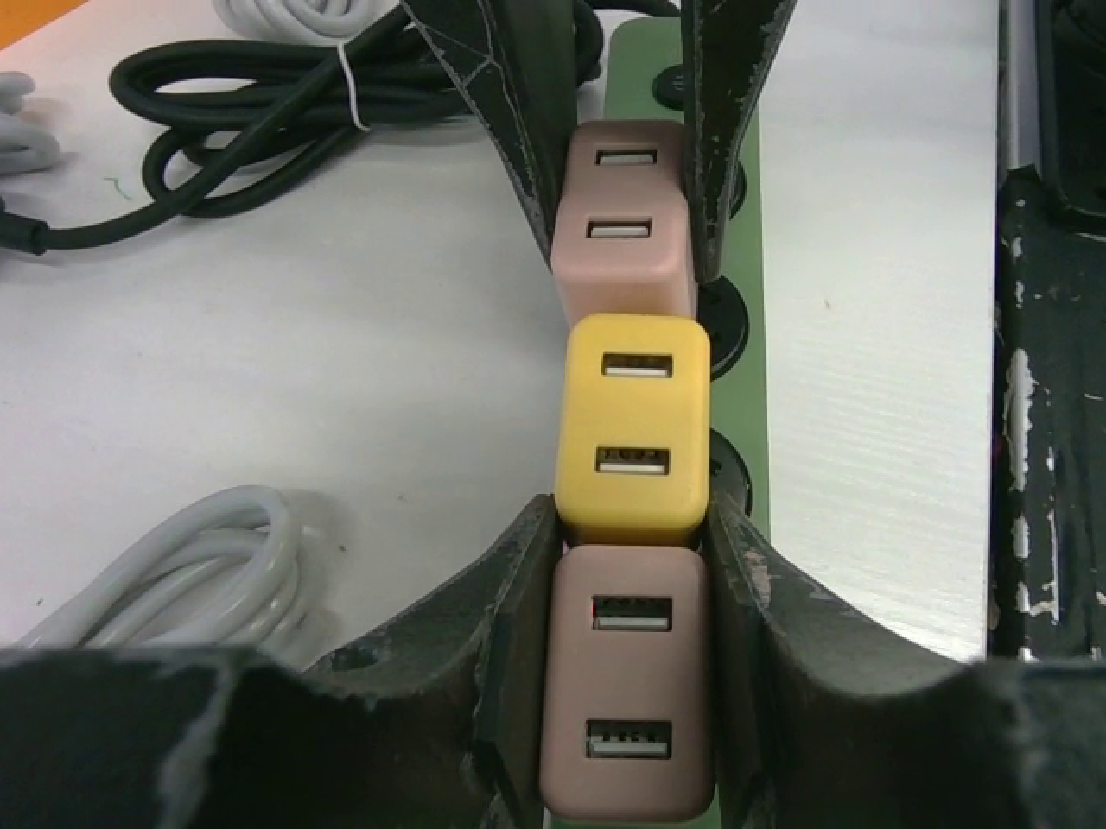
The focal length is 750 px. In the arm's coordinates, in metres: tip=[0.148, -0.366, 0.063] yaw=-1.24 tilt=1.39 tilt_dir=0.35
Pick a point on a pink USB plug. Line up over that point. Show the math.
Pink USB plug: pixel (619, 246)
Going straight down, the gripper lands at: (634, 510)
Gap right in the picture ≈ -0.001 m
Gap up in the picture ≈ 0.040 m
Picture right, in the arm's axes = (cos(yaw), sin(yaw)) = (cos(-1.24), sin(-1.24)) = (0.325, -0.946)
Picture up, in the arm's axes = (-sin(yaw), cos(yaw)) = (0.946, 0.325)
Move = gap right · picture right + gap up · picture up = -0.001 · (0.325, -0.946) + 0.040 · (0.946, 0.325) = (0.038, 0.014) m
New position = tip + move = (0.148, -0.366) + (0.038, 0.014) = (0.186, -0.352) m
Distance to move = √(0.038² + 0.014²) = 0.040 m
Already lined up (within 0.02 m)? 0.040 ≥ 0.02, so no
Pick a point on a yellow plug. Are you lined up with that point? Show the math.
Yellow plug: pixel (635, 401)
Going straight down, the gripper lands at: (634, 510)
Gap right in the picture ≈ 0.001 m
Gap up in the picture ≈ 0.009 m
Picture right, in the arm's axes = (cos(yaw), sin(yaw)) = (cos(-1.24), sin(-1.24)) = (0.325, -0.946)
Picture up, in the arm's axes = (-sin(yaw), cos(yaw)) = (0.946, 0.325)
Move = gap right · picture right + gap up · picture up = 0.001 · (0.325, -0.946) + 0.009 · (0.946, 0.325) = (0.009, 0.002) m
New position = tip + move = (0.148, -0.366) + (0.009, 0.002) = (0.157, -0.364) m
Distance to move = √(0.009² + 0.002²) = 0.009 m
Lined up (within 0.02 m)? 0.009 < 0.02, so yes
